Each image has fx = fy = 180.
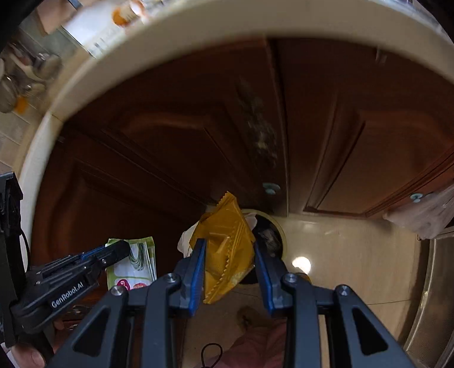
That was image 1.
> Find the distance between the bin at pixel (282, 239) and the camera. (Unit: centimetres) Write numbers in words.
forty-nine centimetres
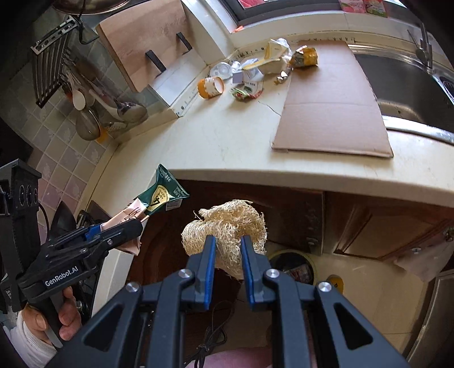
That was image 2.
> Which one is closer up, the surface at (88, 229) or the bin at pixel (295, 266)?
the surface at (88, 229)
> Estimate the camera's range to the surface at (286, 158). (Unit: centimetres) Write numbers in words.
twenty-one centimetres
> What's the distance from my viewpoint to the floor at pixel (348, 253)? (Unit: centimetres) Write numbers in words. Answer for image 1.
fifty-eight centimetres
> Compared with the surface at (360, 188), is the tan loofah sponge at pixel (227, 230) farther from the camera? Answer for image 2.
nope
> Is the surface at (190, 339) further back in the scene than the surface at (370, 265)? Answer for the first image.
yep
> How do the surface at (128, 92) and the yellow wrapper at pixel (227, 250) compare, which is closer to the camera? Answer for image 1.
the yellow wrapper at pixel (227, 250)
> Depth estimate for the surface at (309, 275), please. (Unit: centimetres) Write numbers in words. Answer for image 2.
sixty-six centimetres
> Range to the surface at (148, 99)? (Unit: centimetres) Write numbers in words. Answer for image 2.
forty-three centimetres
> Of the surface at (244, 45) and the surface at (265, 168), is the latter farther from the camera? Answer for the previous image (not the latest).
yep
